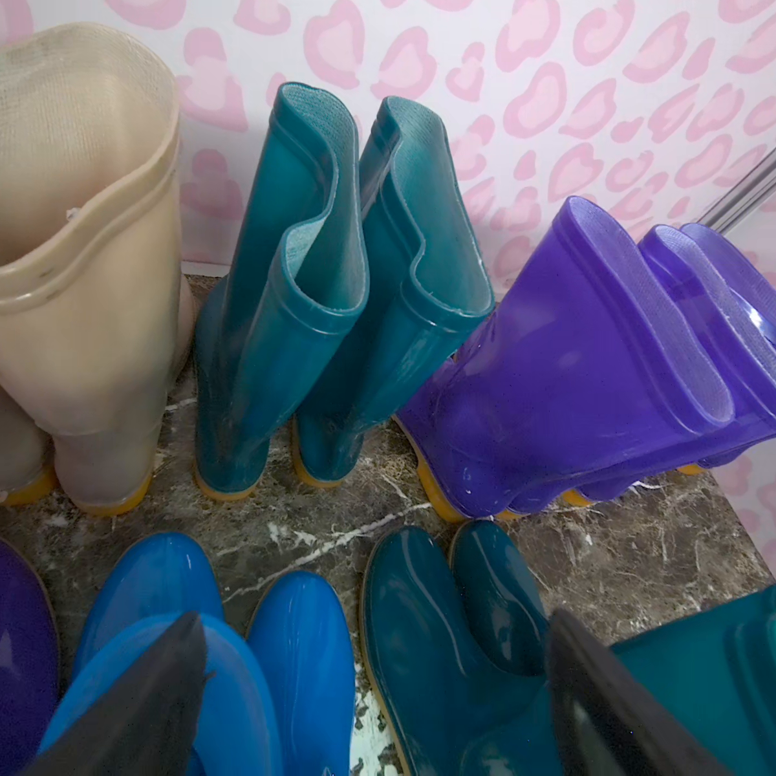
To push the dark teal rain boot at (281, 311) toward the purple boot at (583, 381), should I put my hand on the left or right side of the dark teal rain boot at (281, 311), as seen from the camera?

left

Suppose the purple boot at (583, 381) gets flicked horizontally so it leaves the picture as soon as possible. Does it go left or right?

right

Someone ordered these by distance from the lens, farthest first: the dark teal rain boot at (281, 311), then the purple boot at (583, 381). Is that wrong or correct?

wrong

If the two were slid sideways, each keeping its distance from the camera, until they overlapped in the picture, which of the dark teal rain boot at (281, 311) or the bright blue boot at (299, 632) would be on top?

the dark teal rain boot

